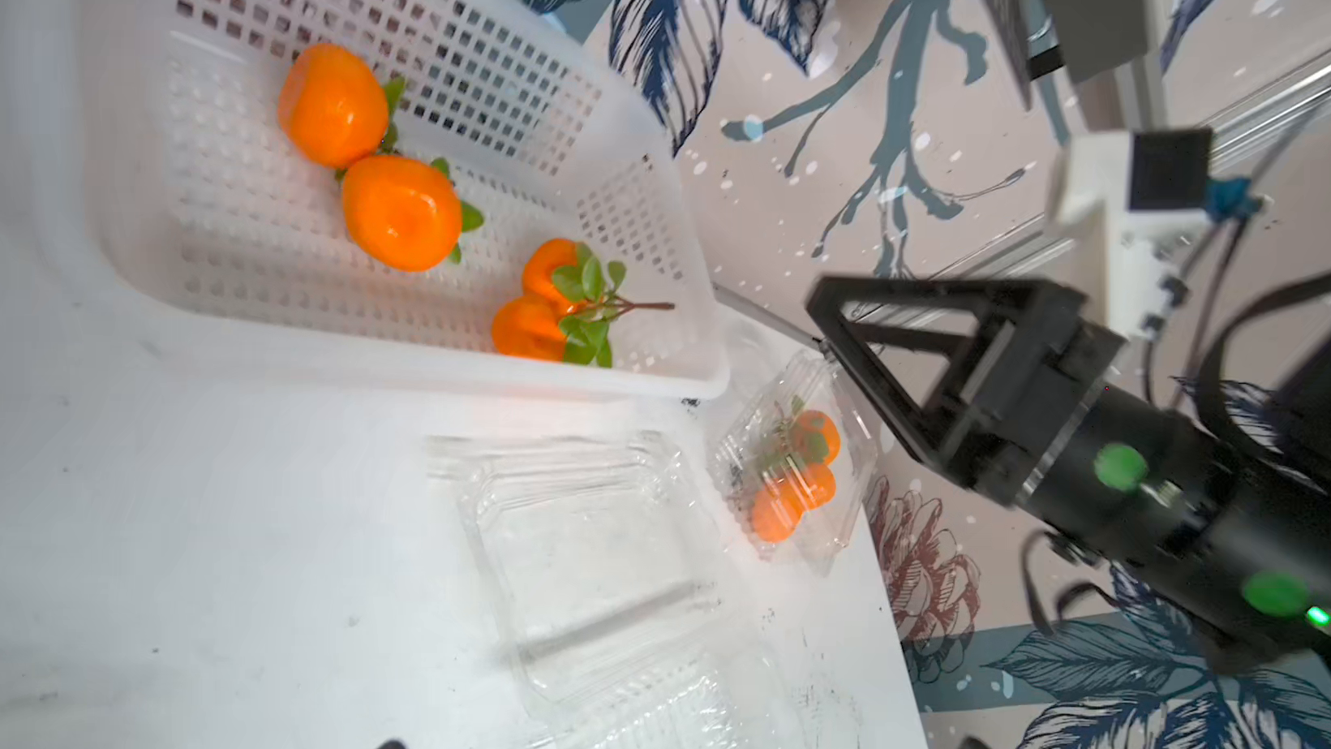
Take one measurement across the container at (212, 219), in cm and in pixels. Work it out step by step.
Real size ≈ 36.0 cm
Opposite edges: (46, 173), (678, 189)
Size in the image = √((678 - 46)² + (189 - 173)²) = 632 px
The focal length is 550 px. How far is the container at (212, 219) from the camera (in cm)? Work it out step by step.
Depth = focal length · real size / size in the image = 550 · 36.0 / 632 = 31.3 cm
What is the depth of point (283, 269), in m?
0.304
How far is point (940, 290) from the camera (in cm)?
19.1
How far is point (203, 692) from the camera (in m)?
0.231
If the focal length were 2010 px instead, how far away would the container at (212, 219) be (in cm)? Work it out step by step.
Depth = focal length · real size / size in the image = 2010 · 36.0 / 632 = 114.5 cm
